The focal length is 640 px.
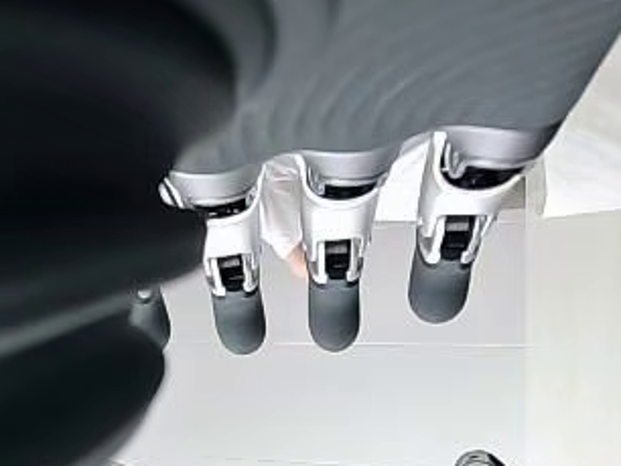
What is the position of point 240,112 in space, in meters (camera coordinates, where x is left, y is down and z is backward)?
(0.009, -0.016, -0.086)

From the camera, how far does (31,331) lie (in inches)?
2.29

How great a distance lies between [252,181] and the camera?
130mm

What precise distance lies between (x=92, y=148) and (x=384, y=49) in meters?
0.039

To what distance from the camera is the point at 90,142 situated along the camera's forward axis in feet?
0.202

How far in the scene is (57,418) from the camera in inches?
2.35

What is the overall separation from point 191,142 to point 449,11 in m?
0.033

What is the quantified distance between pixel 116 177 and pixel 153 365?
0.023 metres

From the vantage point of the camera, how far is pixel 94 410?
64 millimetres

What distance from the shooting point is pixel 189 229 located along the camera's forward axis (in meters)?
0.075

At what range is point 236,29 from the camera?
0.070m

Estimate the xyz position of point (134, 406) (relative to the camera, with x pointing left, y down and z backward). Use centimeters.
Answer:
(2.0, 2.0, -7.0)

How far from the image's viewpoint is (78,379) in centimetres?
6.3

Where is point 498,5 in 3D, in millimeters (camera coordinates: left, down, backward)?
(-21, -25, -80)

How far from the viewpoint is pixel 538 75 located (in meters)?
0.093

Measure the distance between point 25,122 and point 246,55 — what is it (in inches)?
1.05

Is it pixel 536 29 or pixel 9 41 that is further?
pixel 536 29

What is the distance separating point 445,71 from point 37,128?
0.174ft

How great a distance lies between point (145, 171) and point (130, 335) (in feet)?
0.060
